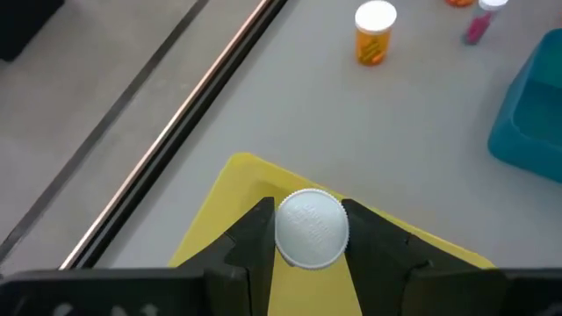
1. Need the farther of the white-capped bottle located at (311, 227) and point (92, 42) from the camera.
Point (92, 42)
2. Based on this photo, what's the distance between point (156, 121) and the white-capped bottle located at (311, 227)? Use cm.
150 cm
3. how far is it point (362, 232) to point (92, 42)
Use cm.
213 cm
